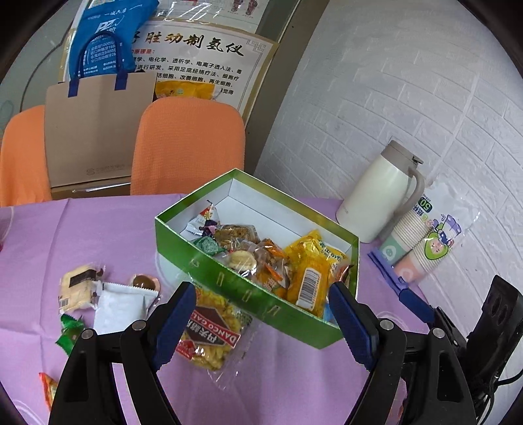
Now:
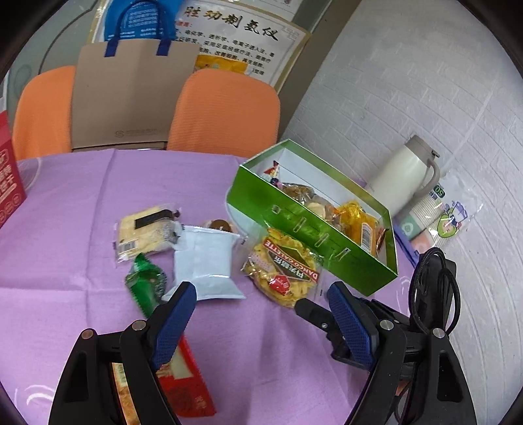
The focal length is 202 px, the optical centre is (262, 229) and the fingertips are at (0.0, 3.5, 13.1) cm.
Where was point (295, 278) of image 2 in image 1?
[204, 342]
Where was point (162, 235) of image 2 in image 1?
[85, 295]
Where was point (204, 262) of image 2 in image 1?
[111, 325]
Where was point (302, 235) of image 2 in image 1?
[227, 289]
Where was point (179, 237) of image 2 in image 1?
[99, 296]
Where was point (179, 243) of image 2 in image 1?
[98, 303]
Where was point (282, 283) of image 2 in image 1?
[187, 348]
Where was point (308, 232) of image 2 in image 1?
[232, 286]
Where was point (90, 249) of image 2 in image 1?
[42, 301]
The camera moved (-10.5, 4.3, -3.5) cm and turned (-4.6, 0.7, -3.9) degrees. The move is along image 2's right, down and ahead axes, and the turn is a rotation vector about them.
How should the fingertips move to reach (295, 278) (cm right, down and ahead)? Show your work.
In image 1: (204, 342)
Lens distortion: too large to triangulate
Estimated depth ≈ 21.8 cm
Right of the camera = (x - centre x) · depth / focal length = (295 - 262) · 21.8 / 202 = 3.6 cm
Down from the camera = (y - centre y) · depth / focal length = (278 - 229) · 21.8 / 202 = 5.3 cm
Offset = (right, down, depth) - fingertips = (3.6, 5.3, 21.8) - (0.0, 3.5, 13.1) = (3.6, 1.8, 8.7) cm
Between the fingers? no
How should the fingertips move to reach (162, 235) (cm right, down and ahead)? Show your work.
In image 1: (85, 295)
Lens distortion: too large to triangulate
Estimated depth ≈ 18.9 cm
Right of the camera ≈ -10.3 cm
Down from the camera ≈ 0.6 cm
Offset = (right, down, depth) - fingertips = (-10.3, 0.6, 18.9) - (0.0, 3.5, 13.1) = (-10.3, -2.9, 5.8) cm
Between the fingers? no
